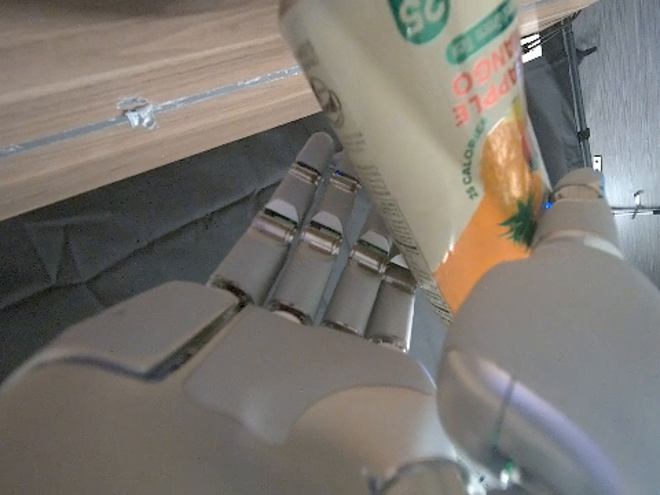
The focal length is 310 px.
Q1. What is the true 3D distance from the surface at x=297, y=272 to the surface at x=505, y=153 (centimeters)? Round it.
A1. Around 7 cm.

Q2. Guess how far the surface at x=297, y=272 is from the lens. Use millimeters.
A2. Looks like 104 mm.

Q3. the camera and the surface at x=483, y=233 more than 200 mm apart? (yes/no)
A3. No.

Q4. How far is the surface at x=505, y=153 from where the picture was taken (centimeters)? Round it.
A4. Somewhere near 7 cm.

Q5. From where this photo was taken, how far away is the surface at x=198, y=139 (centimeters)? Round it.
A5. The surface at x=198, y=139 sits about 41 cm away.

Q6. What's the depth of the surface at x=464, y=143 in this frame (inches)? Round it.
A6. 3 in or so.

